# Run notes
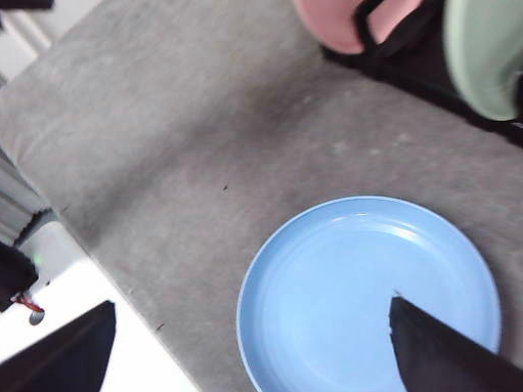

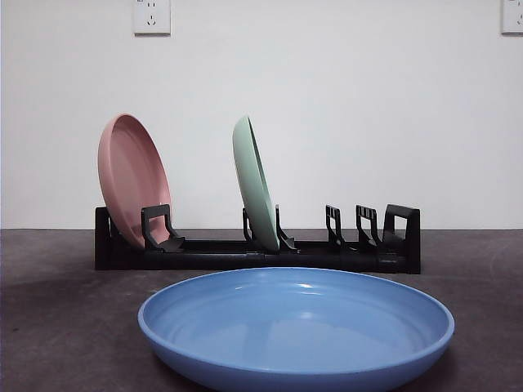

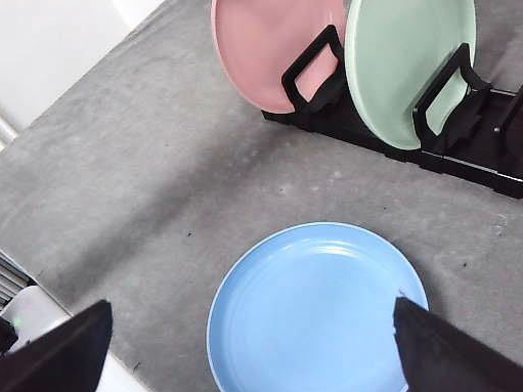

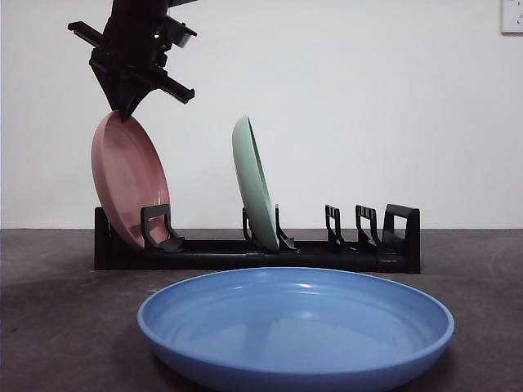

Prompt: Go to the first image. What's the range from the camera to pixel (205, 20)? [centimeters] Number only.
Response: 67.4

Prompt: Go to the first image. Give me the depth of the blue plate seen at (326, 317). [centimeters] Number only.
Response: 38.2

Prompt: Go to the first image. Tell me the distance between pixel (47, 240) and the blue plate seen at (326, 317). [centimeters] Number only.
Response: 35.7

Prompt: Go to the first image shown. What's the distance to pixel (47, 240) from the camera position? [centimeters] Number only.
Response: 55.1

